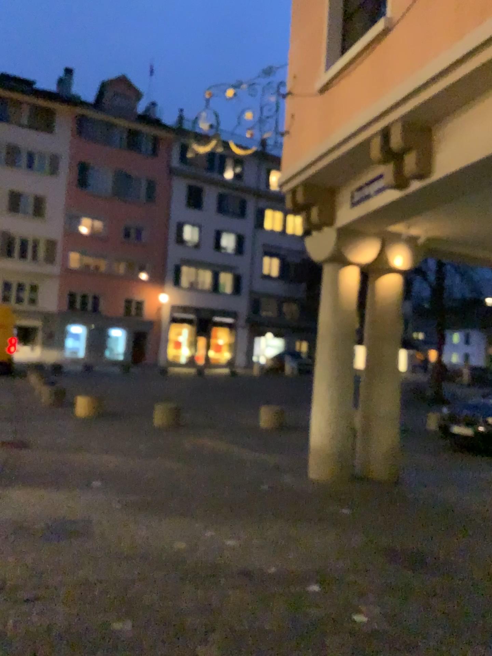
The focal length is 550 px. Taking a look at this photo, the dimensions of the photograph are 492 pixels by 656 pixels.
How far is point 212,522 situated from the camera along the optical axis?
447cm

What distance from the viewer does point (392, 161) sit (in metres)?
4.98

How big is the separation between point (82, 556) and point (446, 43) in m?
4.43

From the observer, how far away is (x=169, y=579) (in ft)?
10.8

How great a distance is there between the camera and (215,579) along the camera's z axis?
10.9 feet

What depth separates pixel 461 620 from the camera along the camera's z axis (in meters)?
3.00

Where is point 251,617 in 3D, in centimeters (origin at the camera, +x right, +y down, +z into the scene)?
(3, 155, 289)

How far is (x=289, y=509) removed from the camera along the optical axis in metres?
4.89

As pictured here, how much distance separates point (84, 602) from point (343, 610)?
4.57 ft

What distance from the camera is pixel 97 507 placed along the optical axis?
188 inches

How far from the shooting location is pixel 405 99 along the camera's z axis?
4.53 m

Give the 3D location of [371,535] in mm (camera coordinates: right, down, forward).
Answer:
(986, 1673, 4312)

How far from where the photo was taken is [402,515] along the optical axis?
4910 millimetres

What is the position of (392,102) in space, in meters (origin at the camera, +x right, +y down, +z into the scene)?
(1.26, -1.87, 4.74)
